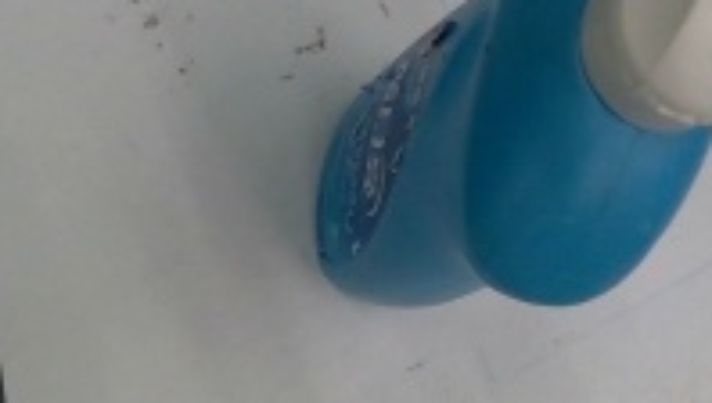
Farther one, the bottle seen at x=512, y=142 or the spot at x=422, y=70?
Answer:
spot at x=422, y=70
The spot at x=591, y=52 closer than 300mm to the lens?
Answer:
Yes.
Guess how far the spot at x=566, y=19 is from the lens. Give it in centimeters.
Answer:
15.4
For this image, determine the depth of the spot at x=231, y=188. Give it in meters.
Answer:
0.304
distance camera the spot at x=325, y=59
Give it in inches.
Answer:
12.6
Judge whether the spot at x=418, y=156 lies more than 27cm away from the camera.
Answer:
No.
